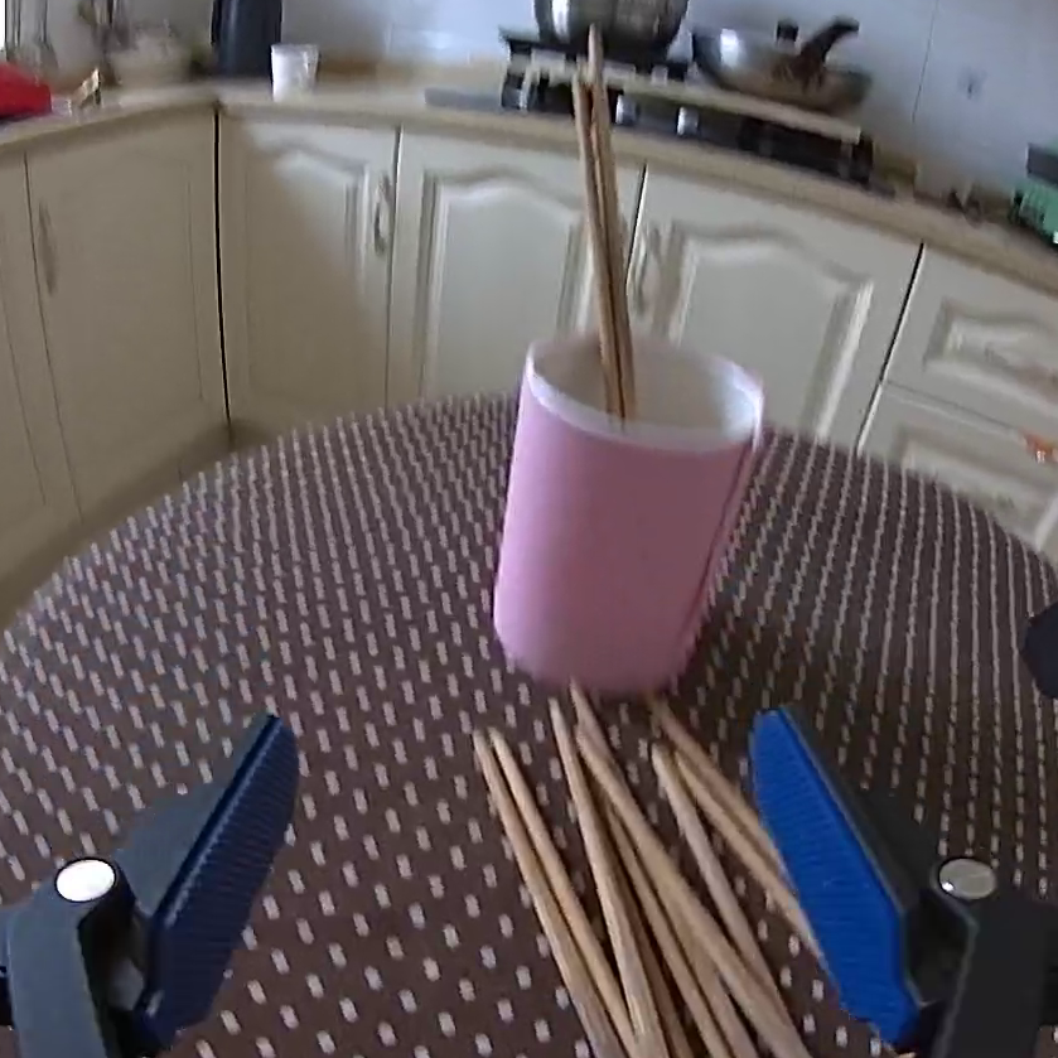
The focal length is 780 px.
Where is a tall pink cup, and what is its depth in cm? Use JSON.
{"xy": [617, 517], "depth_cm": 23.9}
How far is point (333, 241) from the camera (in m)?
1.281
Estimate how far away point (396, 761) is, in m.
0.252
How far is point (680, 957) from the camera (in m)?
0.196
